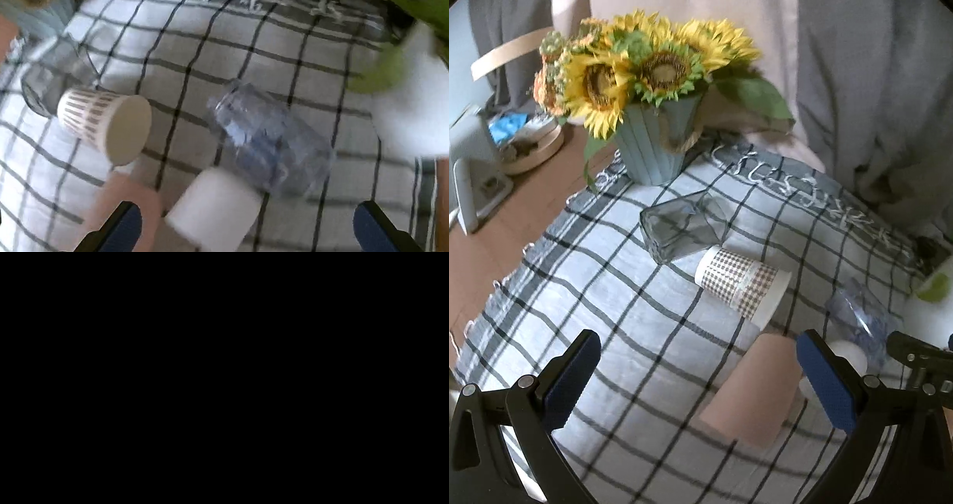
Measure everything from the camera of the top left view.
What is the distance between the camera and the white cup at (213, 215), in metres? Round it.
0.20 metres
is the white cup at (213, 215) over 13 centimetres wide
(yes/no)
no
